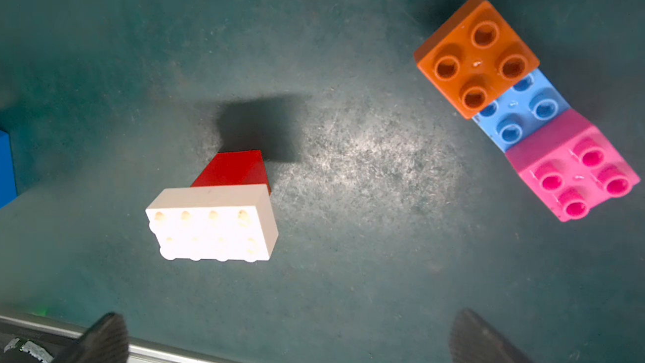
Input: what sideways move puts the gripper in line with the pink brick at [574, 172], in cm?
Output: right by 12.2
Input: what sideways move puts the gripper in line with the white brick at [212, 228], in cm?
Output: left by 3.5
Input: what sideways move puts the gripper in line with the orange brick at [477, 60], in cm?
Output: right by 7.5
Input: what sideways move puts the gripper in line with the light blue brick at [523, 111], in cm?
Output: right by 10.9
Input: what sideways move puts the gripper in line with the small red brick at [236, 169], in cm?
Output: left by 2.6
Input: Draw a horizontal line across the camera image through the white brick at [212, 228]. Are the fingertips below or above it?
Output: below
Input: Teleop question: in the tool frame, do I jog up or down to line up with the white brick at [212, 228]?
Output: down
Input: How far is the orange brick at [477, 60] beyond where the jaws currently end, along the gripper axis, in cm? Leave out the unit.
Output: 6.6
